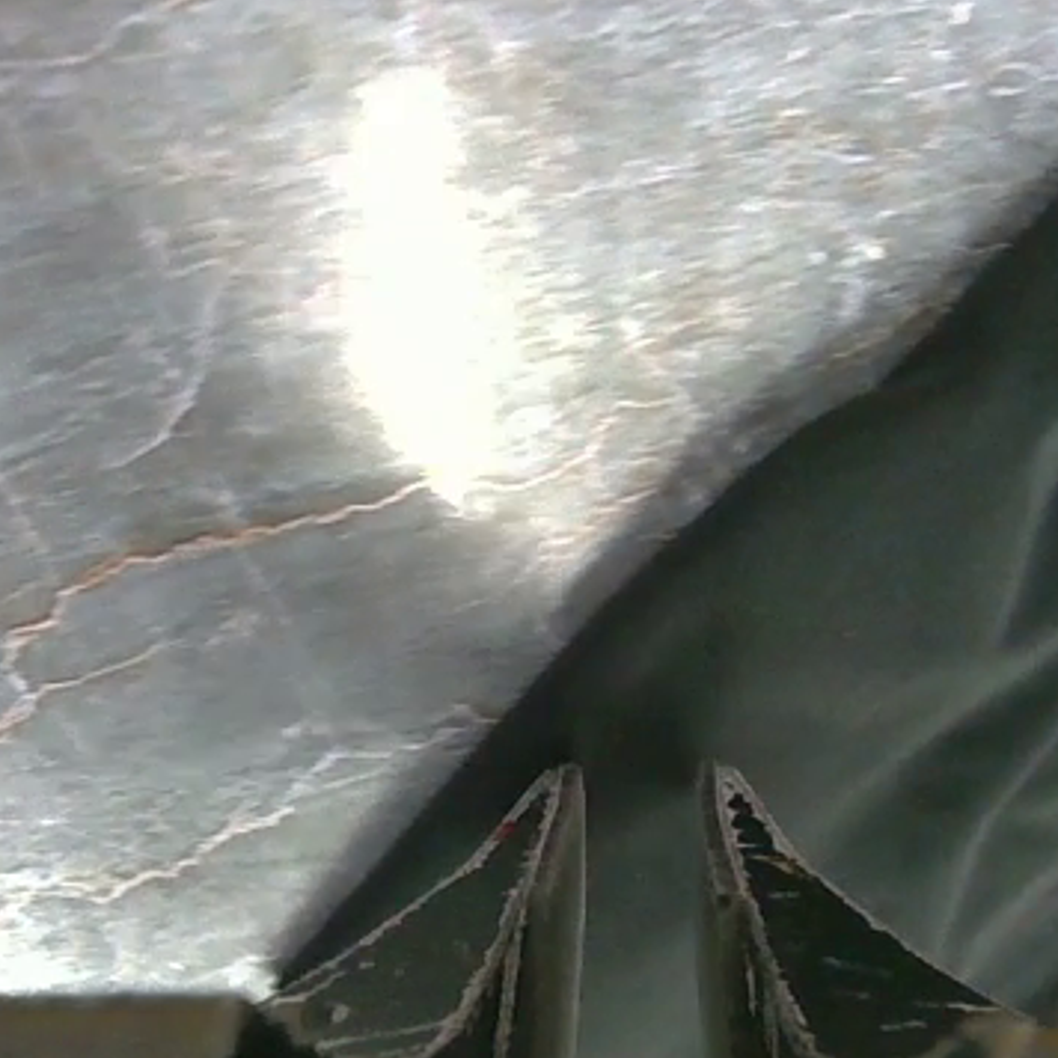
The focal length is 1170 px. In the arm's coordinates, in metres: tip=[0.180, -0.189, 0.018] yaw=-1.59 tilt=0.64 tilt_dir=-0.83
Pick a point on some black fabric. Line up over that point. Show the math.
Black fabric: pixel (1032, 616)
Going straight down, the gripper lands at: (617, 777)
Gap right in the picture: about 0.067 m
Gap up in the picture: about 0.011 m
Picture right, in the arm's axes = (cos(yaw), sin(yaw)) = (cos(-1.59), sin(-1.59)) = (-0.019, -1.000)
Picture up, in the arm's axes = (-sin(yaw), cos(yaw)) = (1.000, -0.019)
Move = gap right * picture right + gap up * picture up = 0.067 * (-0.019, -1.000) + 0.011 * (1.000, -0.019) = (0.010, -0.067) m
New position = tip + move = (0.180, -0.189) + (0.010, -0.067) = (0.190, -0.256) m
Distance to move = sqrt(0.010^2 + (-0.067)^2) = 0.068 m
Lined up to begin with (within 0.02 m)? 0.068 >= 0.02, so no
